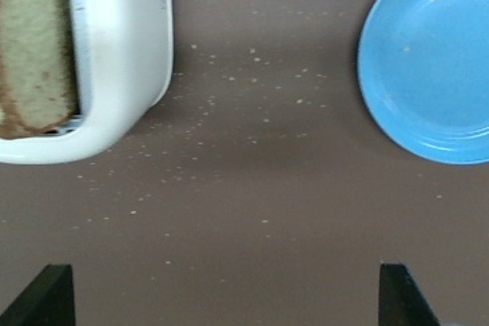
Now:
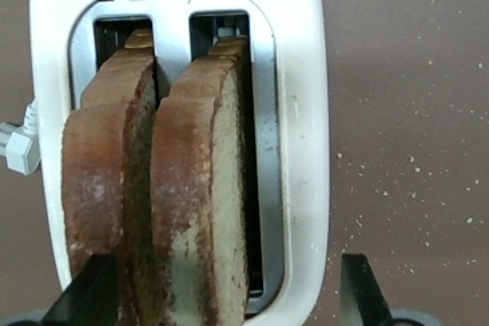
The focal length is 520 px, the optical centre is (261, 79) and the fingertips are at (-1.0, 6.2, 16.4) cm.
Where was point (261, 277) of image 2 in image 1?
[81, 104]
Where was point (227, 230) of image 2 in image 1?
[32, 54]
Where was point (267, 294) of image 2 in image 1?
[83, 115]
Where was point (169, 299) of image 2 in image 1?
out of view
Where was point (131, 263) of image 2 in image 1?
out of view
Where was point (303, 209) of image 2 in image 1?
[106, 52]
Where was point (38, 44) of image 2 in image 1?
out of view
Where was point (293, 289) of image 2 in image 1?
[99, 109]
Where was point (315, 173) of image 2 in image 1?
[116, 29]
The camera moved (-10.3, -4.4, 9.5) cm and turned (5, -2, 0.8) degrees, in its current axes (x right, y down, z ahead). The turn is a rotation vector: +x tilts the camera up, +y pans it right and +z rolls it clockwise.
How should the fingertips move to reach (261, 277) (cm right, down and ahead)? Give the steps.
Match in image 1: (81, 104)
Lens distortion: small
With the camera's turn undone = (81, 104) rotated by (-5, 2, -0.8) degrees = (100, 152)
Disparity in x = 100 - 261 = -161 px
Pixels from centre = 100 - 261 = -161 px
Depth = (focal length * move right - pixels from centre * move ahead) / disparity = (520 * (-10.3) - (-161) * 9.5) / (-161) = (-5356 - (-1529.5)) / (-161) = -3826.5 / (-161) = 23.8 cm
Right of the camera = (x - centre x) * depth / focal length = (261 - 261) * 23.8 / 520 = 0.0 cm
Down from the camera = (y - centre y) * depth / focal length = (277 - 79) * 23.8 / 520 = 9.1 cm
From the fingertips = (right, down, depth) - fingertips = (0.0, 9.1, 23.8) - (-1.0, 6.2, 16.4) = (1.0, 2.9, 7.4) cm
Would closing now pinch that exact spot? no
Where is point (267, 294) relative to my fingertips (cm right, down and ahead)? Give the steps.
Match in image 1: (83, 115)
Lens distortion: small
With the camera's turn undone = (83, 115) rotated by (-5, 2, -0.8) degrees = (102, 163)
Disparity in x = 102 - 267 = -165 px
Pixels from centre = 102 - 261 = -159 px
Depth = (focal length * move right - pixels from centre * move ahead) / disparity = (520 * (-10.3) - (-159) * 9.5) / (-165) = (-5356 - (-1510.5)) / (-165) = -3845.5 / (-165) = 23.3 cm
Right of the camera = (x - centre x) * depth / focal length = (267 - 261) * 23.3 / 520 = 0.3 cm
Down from the camera = (y - centre y) * depth / focal length = (294 - 79) * 23.3 / 520 = 9.6 cm
From the fingertips = (right, down, depth) - fingertips = (0.3, 9.6, 23.3) - (-1.0, 6.2, 16.4) = (1.3, 3.4, 6.9) cm
Would closing now pinch that exact spot? no
